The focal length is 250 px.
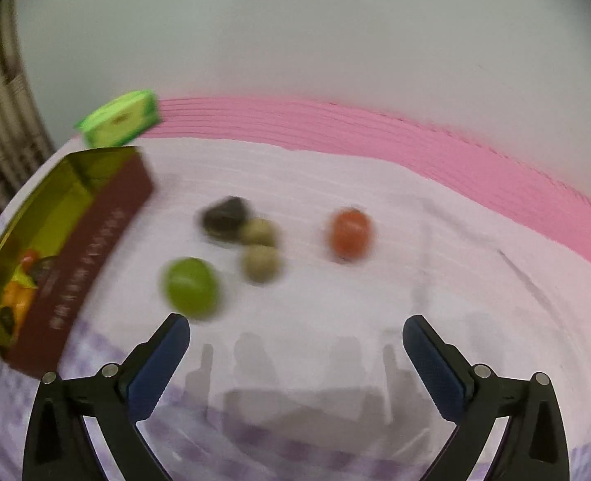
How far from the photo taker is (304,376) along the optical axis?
0.132 m

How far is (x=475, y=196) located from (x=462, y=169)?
0.154 feet

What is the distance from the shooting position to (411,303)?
15.7cm

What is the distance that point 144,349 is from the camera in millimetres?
72

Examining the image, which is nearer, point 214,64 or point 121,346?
point 121,346

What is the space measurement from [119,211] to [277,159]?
16.7cm

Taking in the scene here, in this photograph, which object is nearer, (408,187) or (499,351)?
(499,351)

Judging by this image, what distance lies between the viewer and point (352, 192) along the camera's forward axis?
0.225 metres

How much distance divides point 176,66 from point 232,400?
1.703 feet

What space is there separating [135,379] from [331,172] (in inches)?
9.08

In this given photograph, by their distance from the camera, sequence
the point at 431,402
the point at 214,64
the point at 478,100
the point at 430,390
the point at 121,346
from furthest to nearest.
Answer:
the point at 214,64 → the point at 478,100 → the point at 121,346 → the point at 431,402 → the point at 430,390

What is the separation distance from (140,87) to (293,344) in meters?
0.592

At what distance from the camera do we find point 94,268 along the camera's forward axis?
0.540 ft

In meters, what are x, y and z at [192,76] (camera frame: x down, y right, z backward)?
(-0.304, -0.189, -0.368)

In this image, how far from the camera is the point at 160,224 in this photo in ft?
0.678

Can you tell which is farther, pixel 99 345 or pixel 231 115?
pixel 231 115

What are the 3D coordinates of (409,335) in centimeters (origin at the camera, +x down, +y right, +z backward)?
(4.2, 5.0, -9.9)

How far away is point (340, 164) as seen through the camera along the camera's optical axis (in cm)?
24.9

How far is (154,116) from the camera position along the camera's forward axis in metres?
0.333

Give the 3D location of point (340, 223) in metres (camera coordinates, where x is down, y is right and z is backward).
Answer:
(-0.011, 0.030, -0.169)

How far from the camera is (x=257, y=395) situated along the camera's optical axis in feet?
0.409

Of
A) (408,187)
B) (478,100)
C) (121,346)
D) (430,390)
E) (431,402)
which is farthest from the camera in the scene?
(478,100)

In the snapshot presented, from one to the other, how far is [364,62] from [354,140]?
0.433 ft
